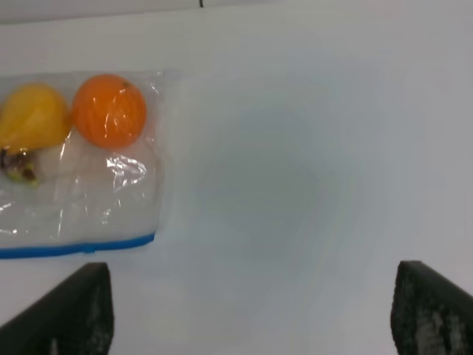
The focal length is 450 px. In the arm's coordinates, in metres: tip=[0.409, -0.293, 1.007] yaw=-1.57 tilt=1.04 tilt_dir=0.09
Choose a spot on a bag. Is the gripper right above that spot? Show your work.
Bag: at (82, 186)
Spot straight below the gripper: below the image
Offset right in the image ≈ -0.189 m
Offset up in the image ≈ 0.226 m
Image right, in the arm's axes = (cos(yaw), sin(yaw)) = (cos(-1.57), sin(-1.57)) = (0.001, -1.000)
Image up, in the arm's axes = (-sin(yaw), cos(yaw)) = (1.000, 0.001)
Move = offset right × image right + offset up × image up = -0.189 × (0.001, -1.000) + 0.226 × (1.000, 0.001) = (0.226, 0.189) m
Goal = tip + move = (0.409, -0.293) + (0.226, 0.189) = (0.635, -0.104) m
Length of the move = √(0.226² + 0.189²) = 0.295 m
Lined up (within 0.02 m)? 0.295 ≥ 0.02, so no
